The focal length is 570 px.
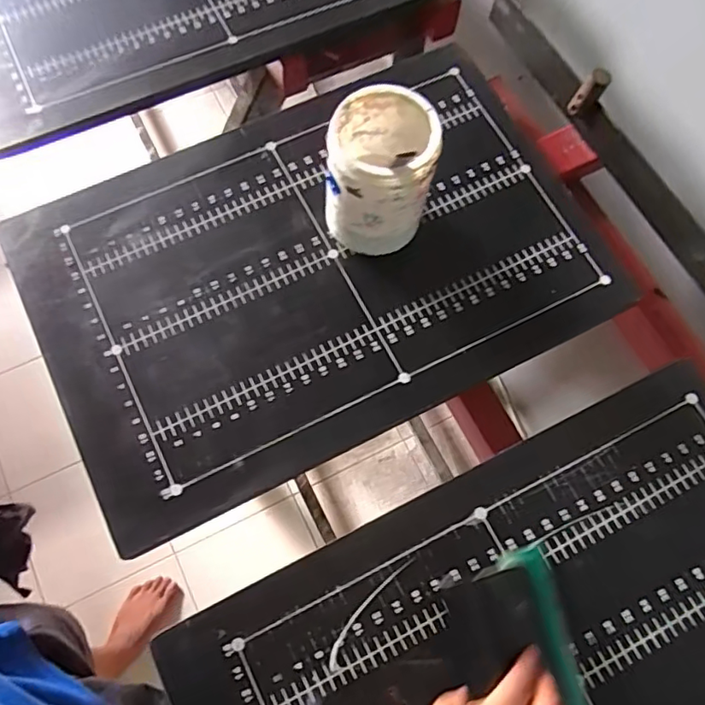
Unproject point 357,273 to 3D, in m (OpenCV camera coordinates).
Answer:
(0.004, -0.085, 0.624)

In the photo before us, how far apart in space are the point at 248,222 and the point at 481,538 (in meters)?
0.416

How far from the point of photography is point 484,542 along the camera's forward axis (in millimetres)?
527

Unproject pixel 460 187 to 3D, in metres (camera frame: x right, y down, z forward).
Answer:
(0.122, -0.188, 0.667)

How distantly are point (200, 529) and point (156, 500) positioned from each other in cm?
92.0

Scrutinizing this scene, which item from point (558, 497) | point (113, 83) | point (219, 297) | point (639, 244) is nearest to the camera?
point (558, 497)

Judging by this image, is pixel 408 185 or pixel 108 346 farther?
pixel 108 346

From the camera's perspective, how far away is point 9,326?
5.369ft

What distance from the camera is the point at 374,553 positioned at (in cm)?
51.7

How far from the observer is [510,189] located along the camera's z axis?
674mm

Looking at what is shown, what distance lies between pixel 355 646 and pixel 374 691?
0.039 m

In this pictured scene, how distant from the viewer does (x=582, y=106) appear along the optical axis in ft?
2.250

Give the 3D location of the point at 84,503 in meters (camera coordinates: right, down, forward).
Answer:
(-0.699, 0.395, 1.425)

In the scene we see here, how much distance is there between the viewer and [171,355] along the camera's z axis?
576 millimetres

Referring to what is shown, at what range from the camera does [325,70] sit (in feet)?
2.899

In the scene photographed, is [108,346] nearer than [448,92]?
Yes

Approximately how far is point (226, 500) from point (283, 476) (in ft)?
0.189

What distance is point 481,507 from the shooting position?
53.7 cm

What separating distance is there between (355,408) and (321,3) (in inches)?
22.23

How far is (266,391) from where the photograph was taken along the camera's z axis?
56.9 cm

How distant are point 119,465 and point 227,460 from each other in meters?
0.105

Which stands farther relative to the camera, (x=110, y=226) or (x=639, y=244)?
(x=639, y=244)

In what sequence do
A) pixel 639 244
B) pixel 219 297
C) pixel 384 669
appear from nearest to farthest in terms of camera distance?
pixel 384 669 → pixel 219 297 → pixel 639 244
